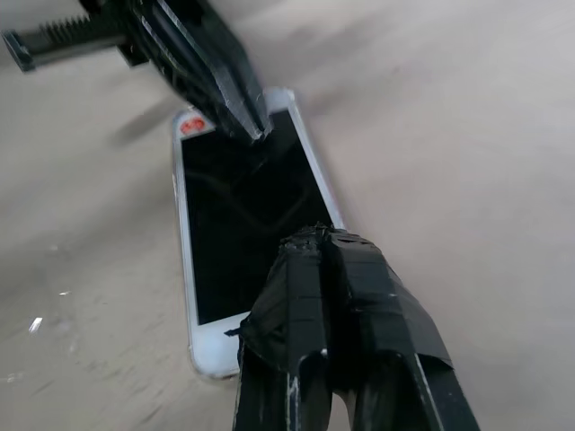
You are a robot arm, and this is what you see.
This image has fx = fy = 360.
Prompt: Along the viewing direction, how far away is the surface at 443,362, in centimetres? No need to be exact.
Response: 6 centimetres

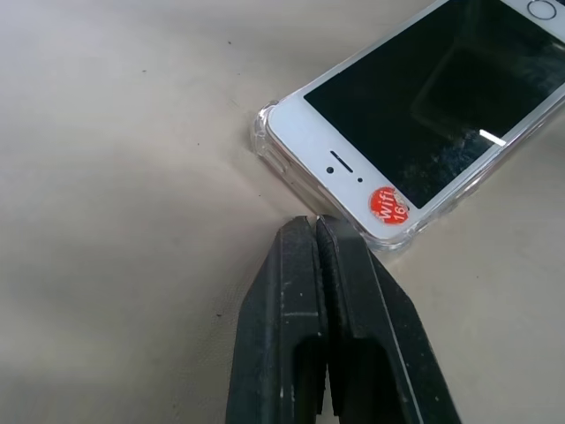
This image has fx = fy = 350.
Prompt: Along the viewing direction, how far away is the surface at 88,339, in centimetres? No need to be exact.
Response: 9 centimetres

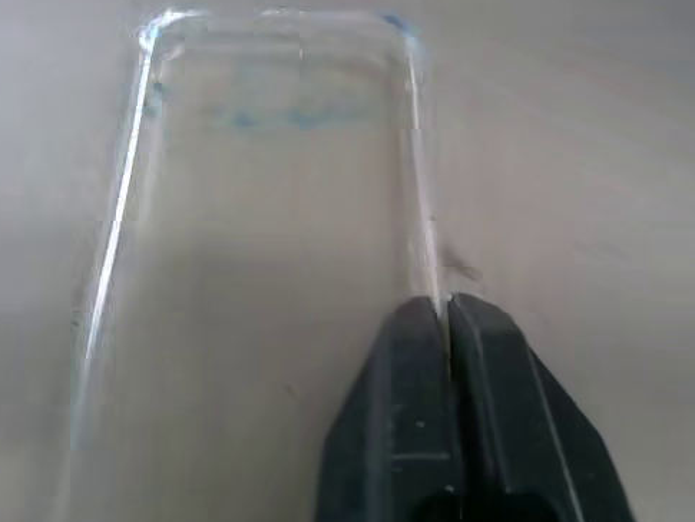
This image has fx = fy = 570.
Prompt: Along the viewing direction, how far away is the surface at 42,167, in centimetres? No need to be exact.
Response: 12 centimetres

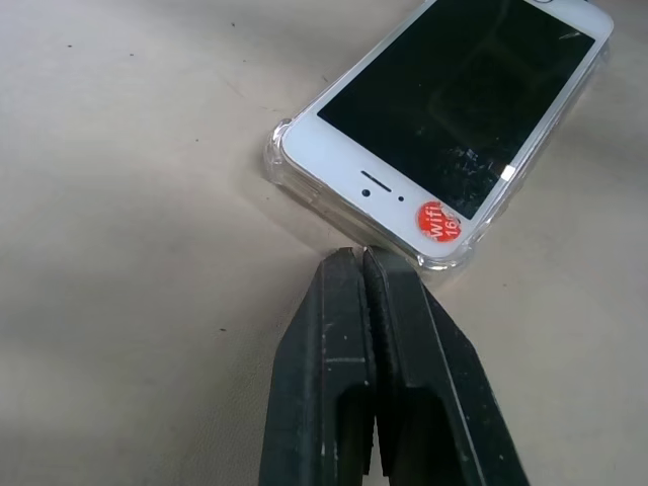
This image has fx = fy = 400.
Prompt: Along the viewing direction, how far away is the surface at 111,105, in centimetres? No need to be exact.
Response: 11 centimetres

